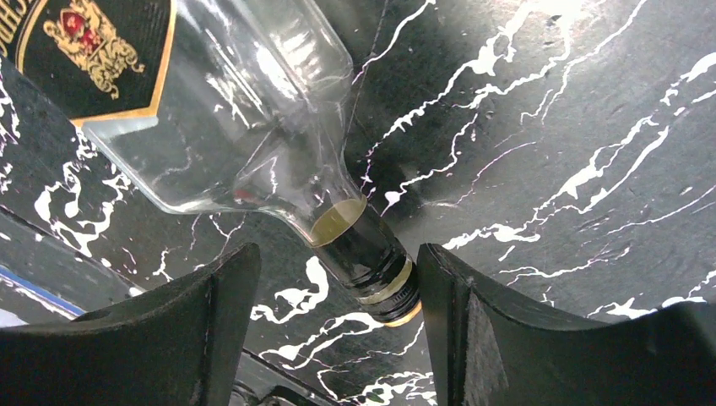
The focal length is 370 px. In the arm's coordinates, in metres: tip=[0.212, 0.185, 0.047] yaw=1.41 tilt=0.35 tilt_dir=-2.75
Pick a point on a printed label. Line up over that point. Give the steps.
Printed label: pixel (88, 46)
Spot straight below the gripper: (339, 250)
Offset right in the picture ≈ -0.055 m
Offset up in the picture ≈ 0.080 m
Picture right, in the arm's axes = (cos(yaw), sin(yaw)) = (cos(1.41), sin(1.41)) = (0.160, 0.987)
Picture up, in the arm's axes = (-sin(yaw), cos(yaw)) = (-0.987, 0.160)
Move = offset right × picture right + offset up × picture up = -0.055 × (0.160, 0.987) + 0.080 × (-0.987, 0.160) = (-0.088, -0.041) m
Target = tip + move = (0.212, 0.185) + (-0.088, -0.041) = (0.124, 0.144) m
Length of the move = √((-0.088)² + (-0.041)²) = 0.097 m
Lined up before moving (within 0.02 m)? 0.097 ≥ 0.02, so no
